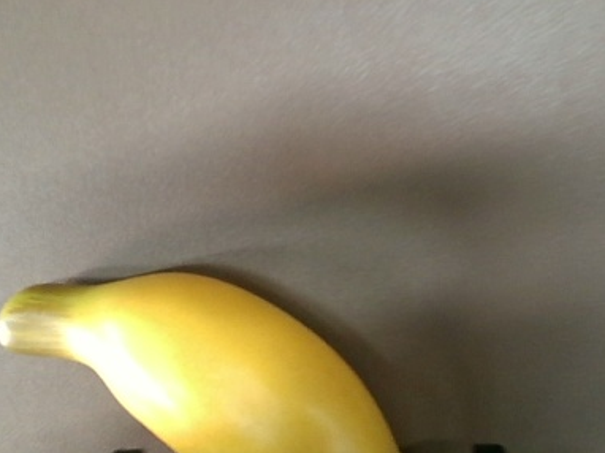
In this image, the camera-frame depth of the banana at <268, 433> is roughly 0.13 metres.
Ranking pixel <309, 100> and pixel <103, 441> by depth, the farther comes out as pixel <103, 441>.
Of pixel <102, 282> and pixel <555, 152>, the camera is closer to pixel <555, 152>.
